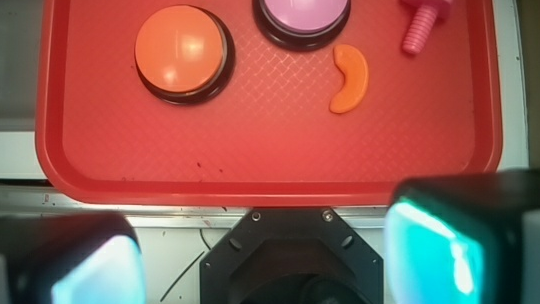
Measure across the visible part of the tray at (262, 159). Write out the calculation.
Real size ≈ 41.1 cm
Edge pixels: (42, 42), (494, 42)
Apparent size = 494 - 42 = 452 px
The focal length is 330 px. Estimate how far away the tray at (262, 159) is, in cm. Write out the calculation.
Distance from the camera = focal length * real size / apparent size = 330 * 41.1 / 452 = 30.0 cm
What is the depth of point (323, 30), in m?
0.28
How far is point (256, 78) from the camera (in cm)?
29.9
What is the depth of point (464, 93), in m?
0.30
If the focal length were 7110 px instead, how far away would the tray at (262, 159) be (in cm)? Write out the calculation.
Distance from the camera = focal length * real size / apparent size = 7110 * 41.1 / 452 = 646.5 cm
